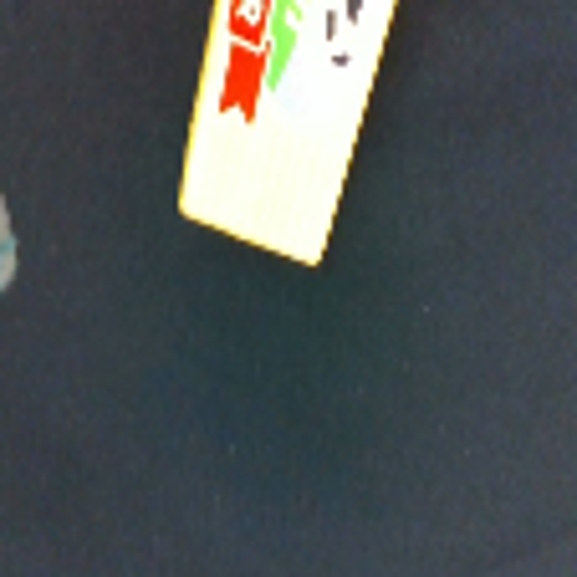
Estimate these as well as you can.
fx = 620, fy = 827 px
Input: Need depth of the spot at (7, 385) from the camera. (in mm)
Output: That's 171mm.
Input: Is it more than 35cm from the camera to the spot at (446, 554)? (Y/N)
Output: N
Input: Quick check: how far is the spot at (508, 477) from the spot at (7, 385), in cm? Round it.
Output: I'd say 14cm.
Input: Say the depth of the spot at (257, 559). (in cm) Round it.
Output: About 19cm from the camera.
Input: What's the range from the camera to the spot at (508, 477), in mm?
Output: The depth is 181mm.
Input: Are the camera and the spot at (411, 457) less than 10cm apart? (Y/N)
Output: N
